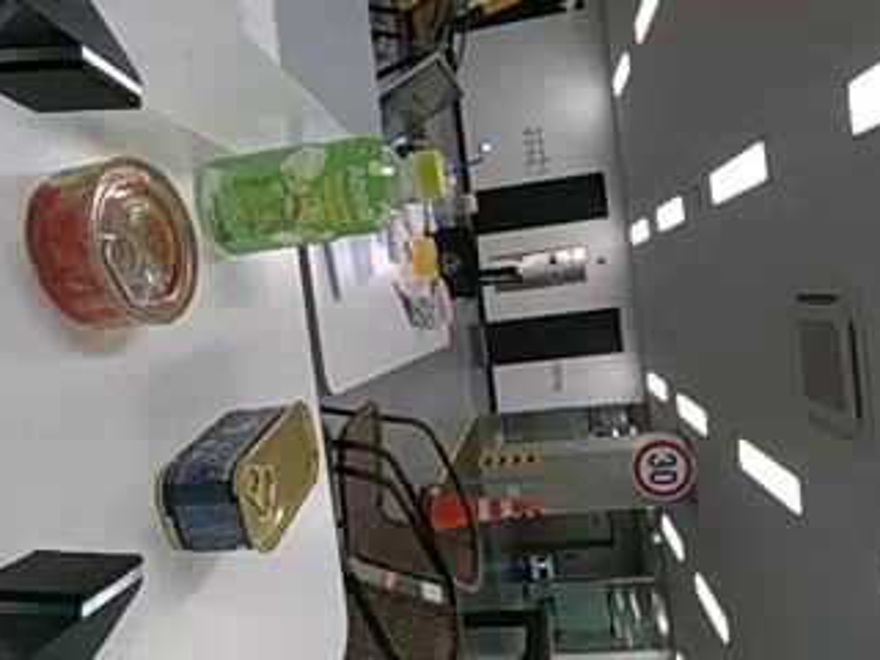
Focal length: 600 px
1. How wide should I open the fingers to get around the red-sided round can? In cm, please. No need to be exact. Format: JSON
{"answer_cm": 8}
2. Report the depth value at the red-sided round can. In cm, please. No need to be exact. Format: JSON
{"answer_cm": 25}
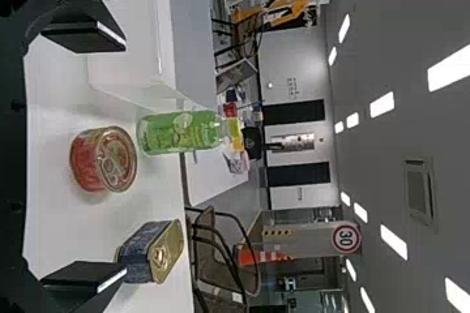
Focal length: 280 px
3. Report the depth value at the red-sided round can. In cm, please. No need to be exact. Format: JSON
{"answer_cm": 30}
